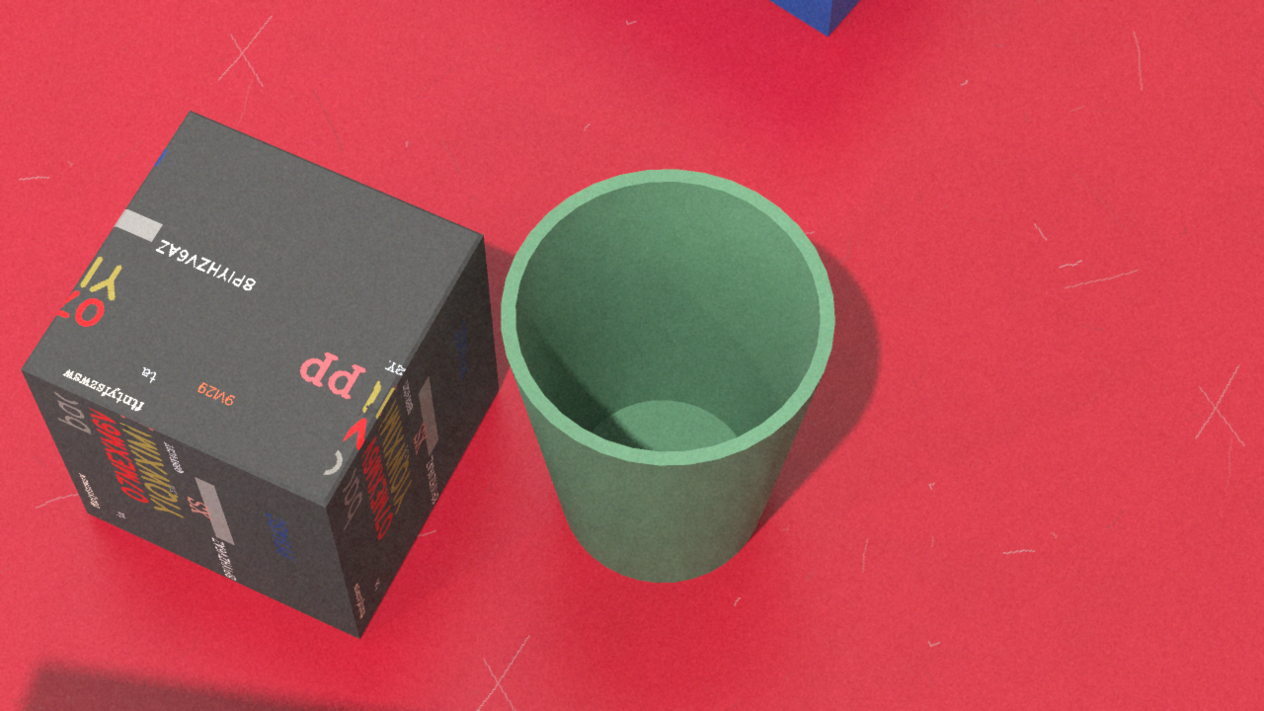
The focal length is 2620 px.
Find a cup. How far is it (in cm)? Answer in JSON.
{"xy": [666, 362], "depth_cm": 60.2}
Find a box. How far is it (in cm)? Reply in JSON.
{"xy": [271, 370], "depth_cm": 53.8}
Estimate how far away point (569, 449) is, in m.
0.53
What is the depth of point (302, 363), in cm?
53.9
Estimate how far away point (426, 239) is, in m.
0.55
